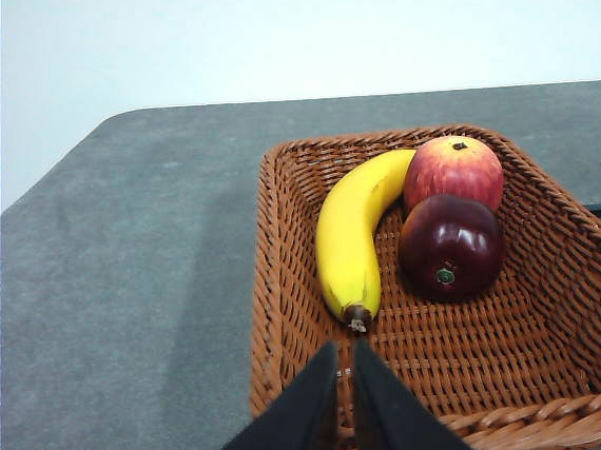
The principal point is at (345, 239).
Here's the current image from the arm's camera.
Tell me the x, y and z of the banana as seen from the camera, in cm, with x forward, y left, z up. (32.3, -0.6, 2.4)
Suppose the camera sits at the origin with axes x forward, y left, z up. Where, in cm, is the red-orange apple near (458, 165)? (31.7, -7.4, 4.9)
